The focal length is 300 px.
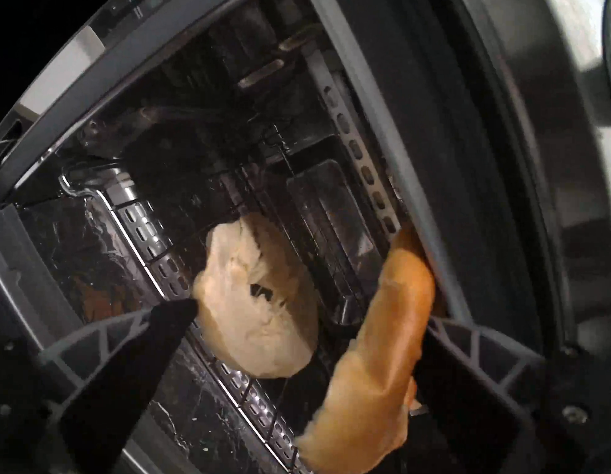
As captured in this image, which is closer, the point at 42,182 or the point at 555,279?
the point at 555,279

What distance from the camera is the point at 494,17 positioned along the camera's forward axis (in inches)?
2.13

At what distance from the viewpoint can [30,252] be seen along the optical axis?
111 mm

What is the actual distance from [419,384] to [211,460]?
170mm

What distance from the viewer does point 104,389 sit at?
0.06m

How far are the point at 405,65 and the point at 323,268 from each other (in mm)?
370

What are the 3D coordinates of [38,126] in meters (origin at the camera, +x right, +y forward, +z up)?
(-0.102, 0.095, 0.042)

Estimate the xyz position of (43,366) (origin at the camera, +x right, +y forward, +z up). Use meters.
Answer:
(-0.061, 0.058, -0.031)

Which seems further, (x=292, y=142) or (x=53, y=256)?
(x=292, y=142)

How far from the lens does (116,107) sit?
0.321 feet

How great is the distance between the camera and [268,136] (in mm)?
364

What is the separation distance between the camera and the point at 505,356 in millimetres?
71

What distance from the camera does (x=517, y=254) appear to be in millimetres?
80

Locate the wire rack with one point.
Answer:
[242,377]

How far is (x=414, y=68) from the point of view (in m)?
0.07

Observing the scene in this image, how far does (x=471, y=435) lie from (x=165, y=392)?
176 mm

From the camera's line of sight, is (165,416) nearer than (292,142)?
Yes

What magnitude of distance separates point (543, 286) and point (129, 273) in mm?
214
